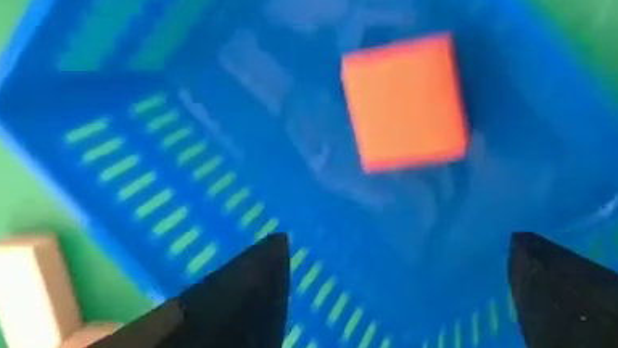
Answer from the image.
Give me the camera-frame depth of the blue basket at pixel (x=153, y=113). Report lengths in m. around 0.178 m
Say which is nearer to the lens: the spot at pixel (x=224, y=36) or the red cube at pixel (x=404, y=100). the red cube at pixel (x=404, y=100)
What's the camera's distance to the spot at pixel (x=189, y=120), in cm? around 18.5 cm
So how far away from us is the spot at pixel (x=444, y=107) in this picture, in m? around 0.137 m
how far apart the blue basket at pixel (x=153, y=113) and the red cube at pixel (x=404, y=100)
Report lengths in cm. around 8.7 cm
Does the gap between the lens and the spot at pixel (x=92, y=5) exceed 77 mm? yes
